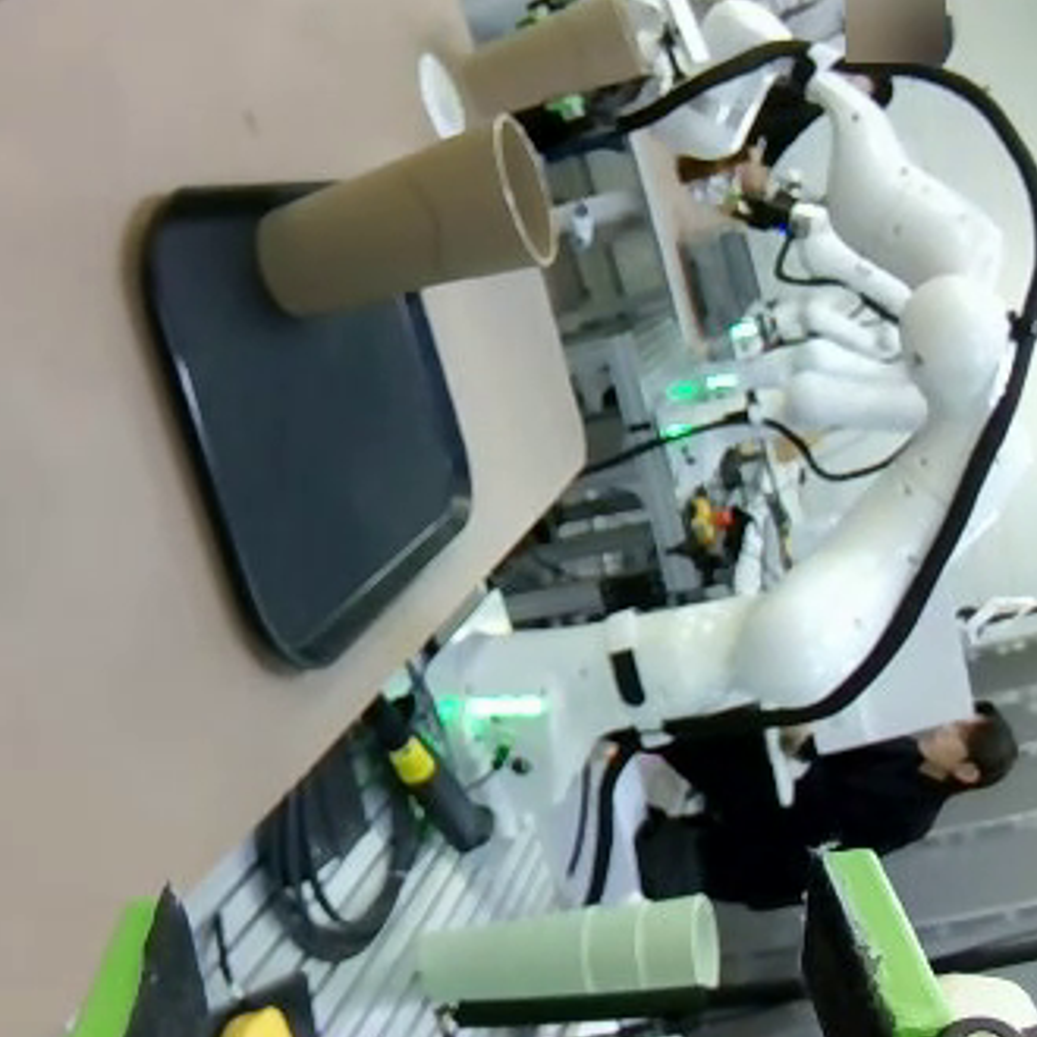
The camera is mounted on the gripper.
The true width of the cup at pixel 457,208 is 7 cm.
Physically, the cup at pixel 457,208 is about 17 cm in length.
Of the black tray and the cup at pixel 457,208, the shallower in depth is the cup.
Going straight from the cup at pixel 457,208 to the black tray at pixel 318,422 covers 16 cm.
